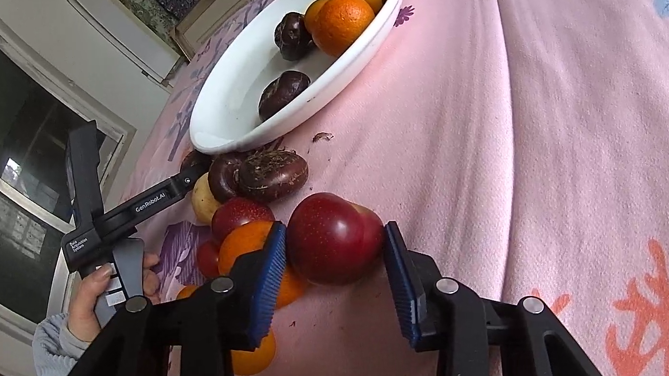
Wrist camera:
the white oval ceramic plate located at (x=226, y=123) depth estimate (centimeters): 28
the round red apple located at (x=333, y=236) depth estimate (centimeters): 11
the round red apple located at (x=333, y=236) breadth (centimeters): 4
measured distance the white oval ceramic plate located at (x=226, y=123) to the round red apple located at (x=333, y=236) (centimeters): 21
